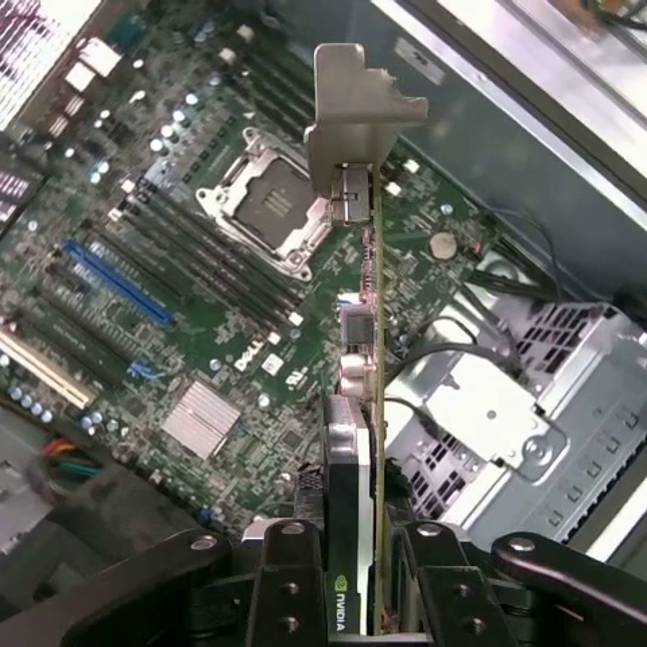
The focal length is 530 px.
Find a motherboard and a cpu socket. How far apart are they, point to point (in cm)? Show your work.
Motherboard: at (157, 299), depth ≈ 38.6 cm
Cpu socket: at (264, 208), depth ≈ 38.3 cm
Gap across the image ≈ 10.3 cm
Depth gap = 38.6 − 38.3 = 0.3 cm
Total distance = √(gap across the image² + depth gap²) = √(10.3² + 0.3²) = 10.3 cm
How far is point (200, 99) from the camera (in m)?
0.378
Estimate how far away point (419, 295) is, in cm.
39.3
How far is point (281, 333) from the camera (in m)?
0.388
